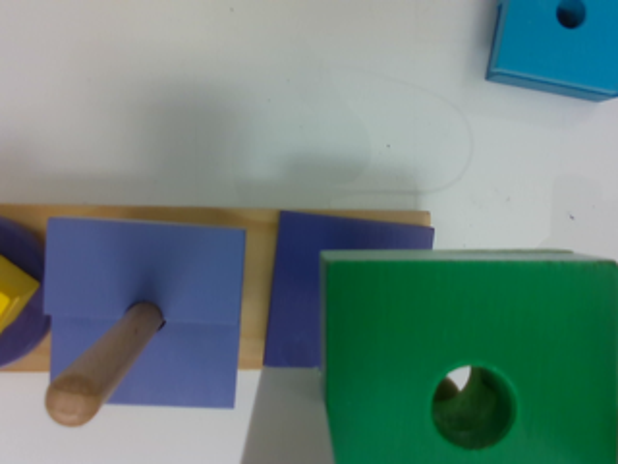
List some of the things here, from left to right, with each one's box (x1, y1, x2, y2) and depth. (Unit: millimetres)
- purple round block: [0, 217, 50, 365], 277 mm
- yellow block: [0, 255, 39, 333], 262 mm
- wooden peg board: [0, 205, 431, 371], 309 mm
- blue block: [44, 218, 245, 408], 234 mm
- purple rectangular block: [44, 218, 245, 323], 234 mm
- purple rectangular block: [52, 317, 239, 408], 244 mm
- blue block: [265, 213, 435, 367], 300 mm
- blue block: [487, 0, 618, 101], 309 mm

